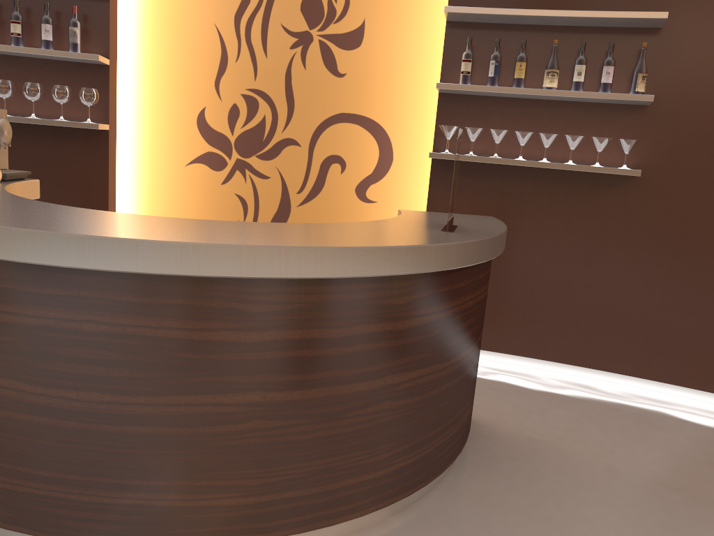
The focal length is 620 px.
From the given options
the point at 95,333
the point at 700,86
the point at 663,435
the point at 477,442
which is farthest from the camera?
the point at 700,86

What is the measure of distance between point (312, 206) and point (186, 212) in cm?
104

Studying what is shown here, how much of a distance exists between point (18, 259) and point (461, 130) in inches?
67.8

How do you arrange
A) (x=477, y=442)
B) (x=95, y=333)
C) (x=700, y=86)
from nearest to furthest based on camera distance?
(x=95, y=333) < (x=477, y=442) < (x=700, y=86)

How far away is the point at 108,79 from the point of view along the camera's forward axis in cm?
413

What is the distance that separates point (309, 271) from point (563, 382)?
9.05ft

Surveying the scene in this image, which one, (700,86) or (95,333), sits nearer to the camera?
(95,333)

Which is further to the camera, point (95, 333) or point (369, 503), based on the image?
point (369, 503)

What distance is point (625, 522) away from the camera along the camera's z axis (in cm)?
252

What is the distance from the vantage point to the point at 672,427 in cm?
351

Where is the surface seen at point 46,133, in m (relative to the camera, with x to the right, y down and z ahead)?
(-2.08, -0.90, 4.14)

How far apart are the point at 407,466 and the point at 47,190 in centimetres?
322

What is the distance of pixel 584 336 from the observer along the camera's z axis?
4.07 meters

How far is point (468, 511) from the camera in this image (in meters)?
2.50

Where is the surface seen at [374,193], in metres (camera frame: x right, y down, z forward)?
(0.14, -0.60, 4.95)

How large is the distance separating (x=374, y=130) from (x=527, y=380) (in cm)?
221

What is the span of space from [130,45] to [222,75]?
2.48 ft

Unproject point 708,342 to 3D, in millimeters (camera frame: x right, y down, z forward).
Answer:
(2158, 455, 3793)

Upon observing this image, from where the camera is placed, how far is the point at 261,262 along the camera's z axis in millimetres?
1823

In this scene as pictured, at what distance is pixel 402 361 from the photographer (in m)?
2.22

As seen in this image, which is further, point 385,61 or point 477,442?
point 385,61

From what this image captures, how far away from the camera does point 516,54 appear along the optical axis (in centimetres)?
391

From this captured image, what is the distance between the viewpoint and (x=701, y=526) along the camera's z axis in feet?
8.33
